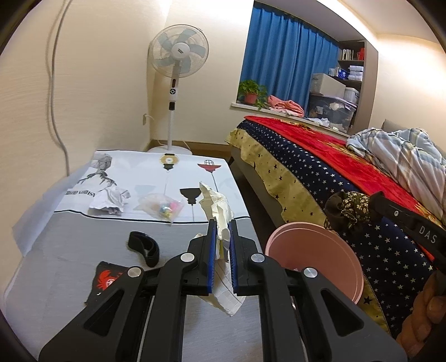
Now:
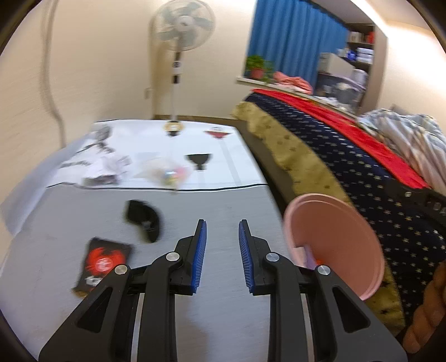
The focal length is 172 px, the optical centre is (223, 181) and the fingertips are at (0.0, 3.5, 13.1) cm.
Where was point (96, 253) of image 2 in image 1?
[105, 274]
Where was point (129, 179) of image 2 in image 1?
[130, 211]
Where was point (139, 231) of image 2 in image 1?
[140, 258]
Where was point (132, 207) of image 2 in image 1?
[133, 237]
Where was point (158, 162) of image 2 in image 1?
[155, 197]
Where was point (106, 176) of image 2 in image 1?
[110, 208]
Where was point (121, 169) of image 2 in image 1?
[123, 202]
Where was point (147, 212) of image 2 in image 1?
[146, 241]
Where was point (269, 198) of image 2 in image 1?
[253, 230]
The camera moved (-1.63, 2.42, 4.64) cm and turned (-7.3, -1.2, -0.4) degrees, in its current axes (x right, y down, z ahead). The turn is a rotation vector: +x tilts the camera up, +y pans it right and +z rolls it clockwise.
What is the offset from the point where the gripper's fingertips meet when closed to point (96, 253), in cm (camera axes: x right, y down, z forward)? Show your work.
Match in image 1: (105, 274)
Lens distortion: too large to triangulate
Estimated depth ~ 15.6 cm
Right of the camera ~ -15.6 cm
Down from the camera ~ 8.9 cm
From the fingertips = (right, down, depth) - fingertips = (-15.6, 8.9, 15.6) - (0.0, 3.5, 13.1) = (-15.6, 5.4, 2.5) cm
If I closed now, would that point be between the fingertips? no
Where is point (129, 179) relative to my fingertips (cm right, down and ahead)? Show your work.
Match in image 1: (130, 211)
Lens distortion: too large to triangulate
Estimated depth ~ 28.9 cm
Right of the camera ~ -17.6 cm
Down from the camera ~ -0.5 cm
From the fingertips = (right, down, depth) - fingertips = (-17.6, -0.5, 28.9) - (0.0, 3.5, 13.1) = (-17.6, -4.0, 15.8) cm
If I closed now, would that point be between the fingertips? no
